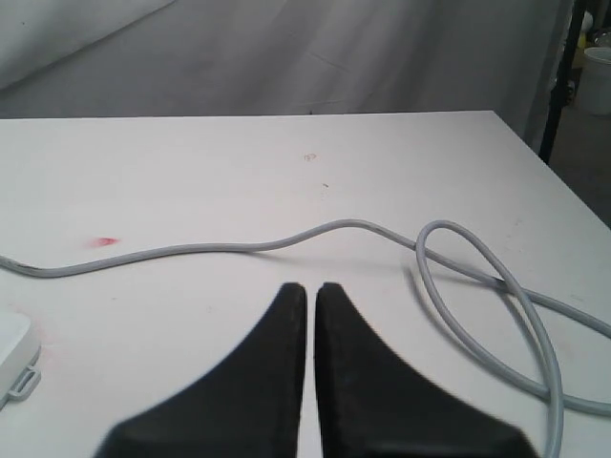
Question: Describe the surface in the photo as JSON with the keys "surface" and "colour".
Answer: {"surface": "table", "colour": "white"}

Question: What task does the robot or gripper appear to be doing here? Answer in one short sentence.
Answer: It seems to be handling or routing a long grey cable.

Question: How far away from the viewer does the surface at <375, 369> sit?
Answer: 7.6 cm.

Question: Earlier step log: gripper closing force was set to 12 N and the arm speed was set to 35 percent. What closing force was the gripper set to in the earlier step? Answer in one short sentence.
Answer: The gripper closing force was set to 12 N.

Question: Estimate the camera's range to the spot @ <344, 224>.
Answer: 43.7 cm.

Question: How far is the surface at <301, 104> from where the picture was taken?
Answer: 95.9 cm.

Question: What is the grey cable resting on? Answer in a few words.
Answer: On a white tabletop.

